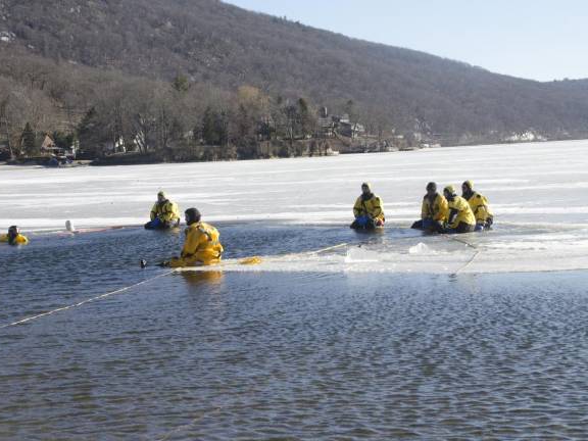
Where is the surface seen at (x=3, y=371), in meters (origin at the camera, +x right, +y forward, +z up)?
(-3.29, 9.58, -1.71)

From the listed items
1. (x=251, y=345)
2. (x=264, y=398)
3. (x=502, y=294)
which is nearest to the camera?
(x=264, y=398)

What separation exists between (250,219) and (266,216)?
0.84m

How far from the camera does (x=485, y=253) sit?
1667cm

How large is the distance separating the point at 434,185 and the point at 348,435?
1457 centimetres

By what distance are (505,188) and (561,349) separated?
2559 centimetres

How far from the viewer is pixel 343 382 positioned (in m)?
8.61

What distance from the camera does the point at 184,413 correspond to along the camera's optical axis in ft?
25.8

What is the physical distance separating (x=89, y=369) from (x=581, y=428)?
5.35m

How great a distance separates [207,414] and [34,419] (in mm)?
1629

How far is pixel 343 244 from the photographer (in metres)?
19.2

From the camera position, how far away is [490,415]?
745 centimetres

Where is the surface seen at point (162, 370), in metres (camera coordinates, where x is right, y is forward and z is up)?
(-1.46, 9.35, -1.66)

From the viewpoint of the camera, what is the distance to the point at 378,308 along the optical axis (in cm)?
1216

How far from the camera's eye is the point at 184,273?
16414 mm

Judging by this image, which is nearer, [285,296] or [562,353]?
[562,353]

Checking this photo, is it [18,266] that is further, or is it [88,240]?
[88,240]

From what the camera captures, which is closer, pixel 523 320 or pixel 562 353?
pixel 562 353

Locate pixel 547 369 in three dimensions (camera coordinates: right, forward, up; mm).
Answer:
(2651, 8737, -1552)

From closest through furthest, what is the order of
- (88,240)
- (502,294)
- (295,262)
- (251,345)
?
(251,345)
(502,294)
(295,262)
(88,240)

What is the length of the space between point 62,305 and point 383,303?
5093 mm

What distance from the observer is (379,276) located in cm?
1502

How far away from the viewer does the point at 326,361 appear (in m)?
9.41
